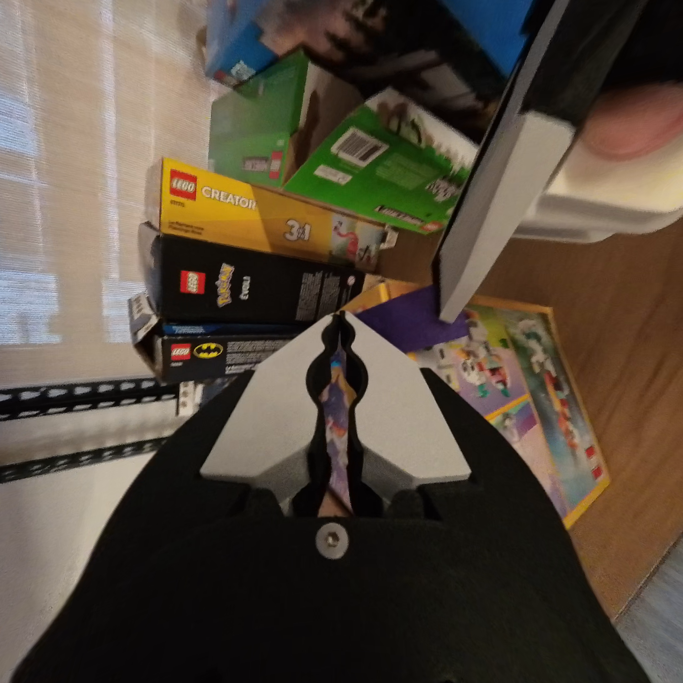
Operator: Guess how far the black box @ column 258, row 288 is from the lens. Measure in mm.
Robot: approximately 302 millimetres
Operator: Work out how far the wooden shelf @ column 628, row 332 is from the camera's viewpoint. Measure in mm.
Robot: approximately 205 millimetres
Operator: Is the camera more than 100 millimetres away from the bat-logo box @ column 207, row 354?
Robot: yep
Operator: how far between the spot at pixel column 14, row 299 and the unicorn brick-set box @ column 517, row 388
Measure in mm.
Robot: approximately 620 millimetres
